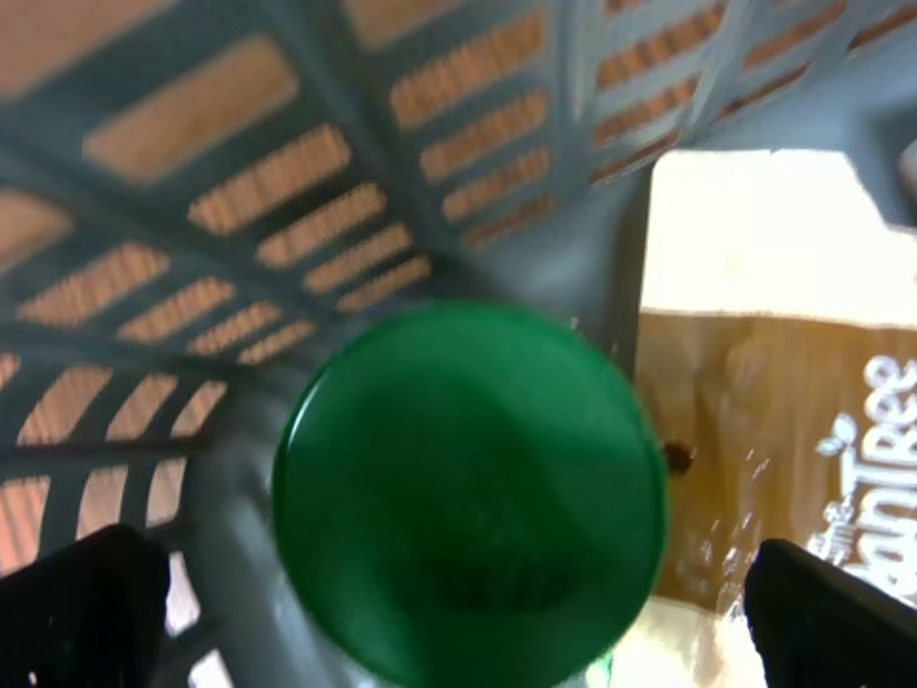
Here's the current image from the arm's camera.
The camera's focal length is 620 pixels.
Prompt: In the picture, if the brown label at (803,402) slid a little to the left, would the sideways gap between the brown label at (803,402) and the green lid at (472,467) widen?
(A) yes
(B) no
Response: B

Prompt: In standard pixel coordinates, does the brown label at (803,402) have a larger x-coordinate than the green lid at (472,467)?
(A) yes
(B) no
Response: A

